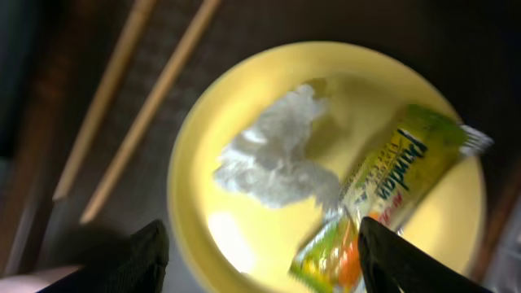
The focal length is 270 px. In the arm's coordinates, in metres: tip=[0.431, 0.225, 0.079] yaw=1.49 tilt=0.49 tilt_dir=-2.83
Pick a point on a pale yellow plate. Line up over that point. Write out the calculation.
Pale yellow plate: at (239, 238)
Where the gripper would land: (282, 201)
Offset right in the image ~ -0.033 m
Offset up in the image ~ -0.031 m
Image right, in the arm's axes = (cos(yaw), sin(yaw)) = (cos(1.49), sin(1.49)) = (0.081, 0.997)
Image up, in the arm's axes = (-sin(yaw), cos(yaw)) = (-0.997, 0.081)
Move = offset right * image right + offset up * image up = -0.033 * (0.081, 0.997) + (-0.031) * (-0.997, 0.081) = (0.028, -0.035) m
Target = tip + move = (0.431, 0.225) + (0.028, -0.035) = (0.459, 0.190) m
Distance to move = sqrt(0.028**2 + (-0.035)**2) = 0.045 m
Lined up already (within 0.02 m)? 0.045 >= 0.02, so no
